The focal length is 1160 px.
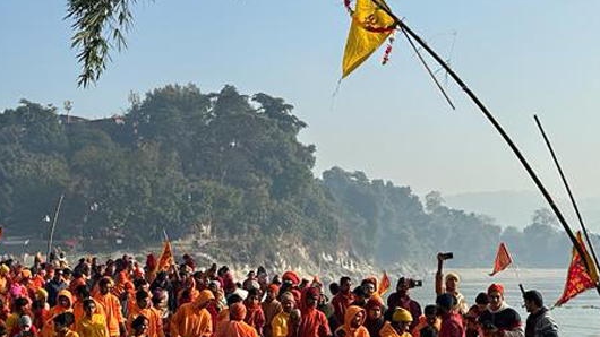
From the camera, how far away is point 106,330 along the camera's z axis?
1585 cm

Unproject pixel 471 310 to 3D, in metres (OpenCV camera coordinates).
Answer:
(2.41, 2.00, 16.61)

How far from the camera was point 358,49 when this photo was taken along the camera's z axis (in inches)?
425

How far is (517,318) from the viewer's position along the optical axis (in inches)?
548

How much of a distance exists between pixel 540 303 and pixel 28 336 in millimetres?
6943

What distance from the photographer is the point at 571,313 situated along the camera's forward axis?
5321cm

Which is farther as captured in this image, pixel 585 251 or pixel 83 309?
pixel 83 309

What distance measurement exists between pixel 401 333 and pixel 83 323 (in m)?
4.34

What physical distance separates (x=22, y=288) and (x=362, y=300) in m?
6.45

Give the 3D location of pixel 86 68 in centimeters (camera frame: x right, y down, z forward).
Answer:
(-230, -108, 1234)

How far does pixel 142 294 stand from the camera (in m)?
16.8

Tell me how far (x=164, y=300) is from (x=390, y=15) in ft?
31.6

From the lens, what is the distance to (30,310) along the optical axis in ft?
55.2

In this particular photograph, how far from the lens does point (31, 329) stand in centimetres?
1571

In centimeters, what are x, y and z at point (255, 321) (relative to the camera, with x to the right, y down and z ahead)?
(-66, 223, 1692)

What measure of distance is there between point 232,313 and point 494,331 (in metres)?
3.47

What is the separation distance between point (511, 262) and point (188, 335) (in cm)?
860

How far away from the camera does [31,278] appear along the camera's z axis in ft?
73.6

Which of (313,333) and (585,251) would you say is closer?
(585,251)

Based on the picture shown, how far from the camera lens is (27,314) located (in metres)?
16.1
